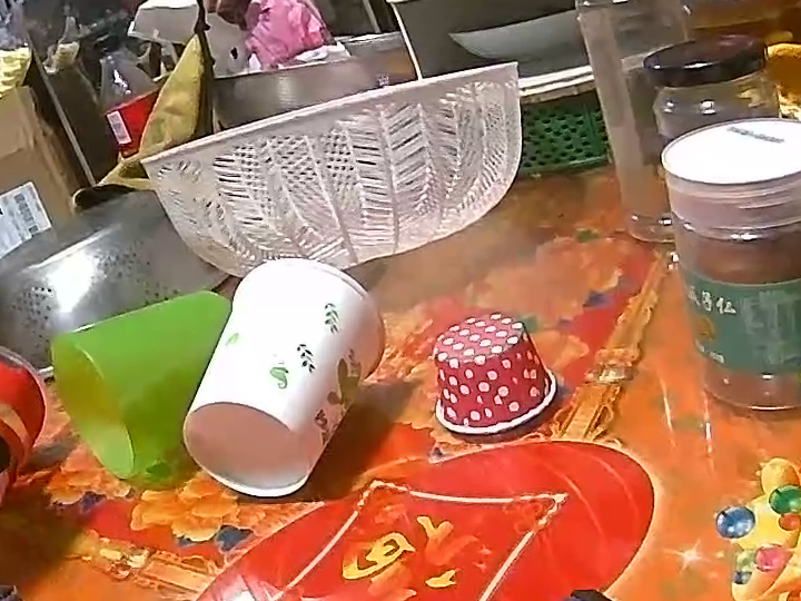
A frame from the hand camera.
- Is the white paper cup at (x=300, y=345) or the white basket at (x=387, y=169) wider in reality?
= white basket
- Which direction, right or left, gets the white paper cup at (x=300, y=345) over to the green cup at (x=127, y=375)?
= left
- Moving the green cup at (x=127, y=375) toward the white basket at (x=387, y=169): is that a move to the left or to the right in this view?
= right
